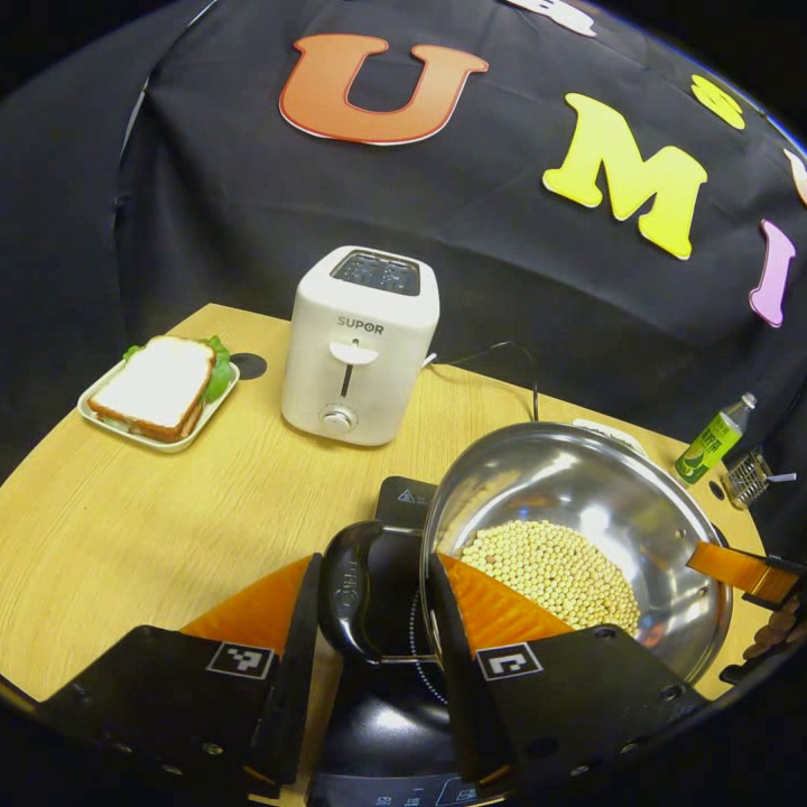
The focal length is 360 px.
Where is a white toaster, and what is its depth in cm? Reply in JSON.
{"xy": [367, 298], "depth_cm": 25.3}
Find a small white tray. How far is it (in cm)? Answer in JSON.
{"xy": [82, 407], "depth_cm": 23.8}
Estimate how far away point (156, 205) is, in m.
0.416
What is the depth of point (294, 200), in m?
0.449
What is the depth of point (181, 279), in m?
0.516
